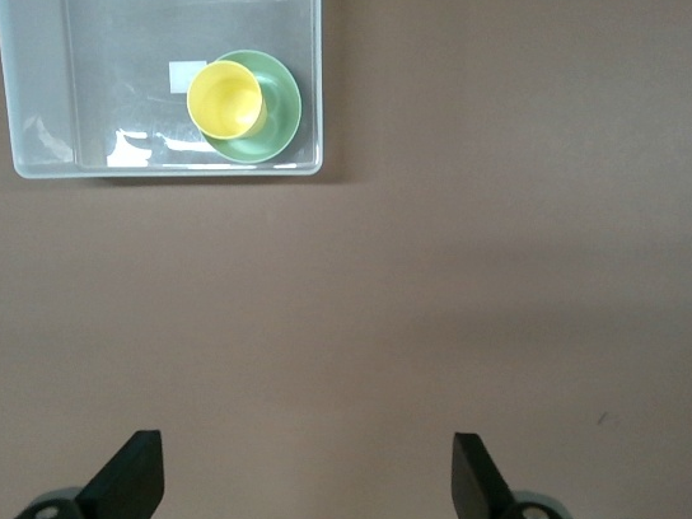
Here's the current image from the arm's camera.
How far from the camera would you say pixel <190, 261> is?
61.0 cm

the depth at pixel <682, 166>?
58.5 cm

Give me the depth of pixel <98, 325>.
62.3 cm

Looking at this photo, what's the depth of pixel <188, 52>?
57.8 cm

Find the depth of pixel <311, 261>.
60.8 cm

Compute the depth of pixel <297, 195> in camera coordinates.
59.8 cm

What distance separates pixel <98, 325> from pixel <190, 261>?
14.9 cm

